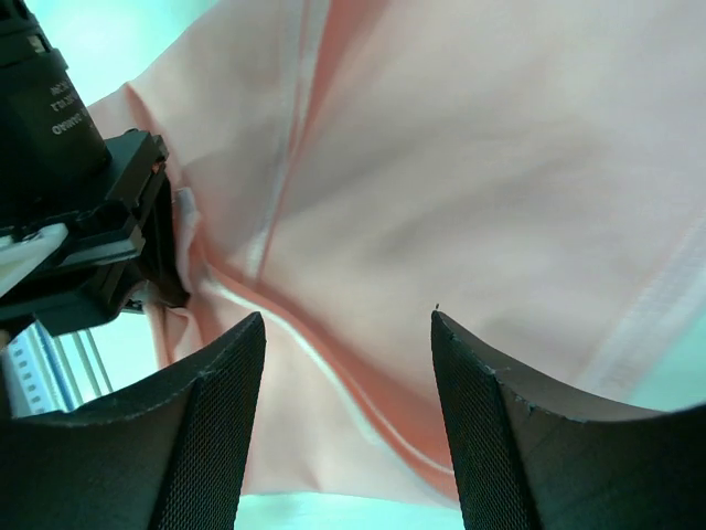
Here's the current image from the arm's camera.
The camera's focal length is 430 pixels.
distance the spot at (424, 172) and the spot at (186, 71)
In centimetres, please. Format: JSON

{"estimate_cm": 14.3}

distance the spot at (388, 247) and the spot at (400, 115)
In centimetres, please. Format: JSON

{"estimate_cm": 5.5}

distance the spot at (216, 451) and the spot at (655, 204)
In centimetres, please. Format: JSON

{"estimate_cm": 15.0}

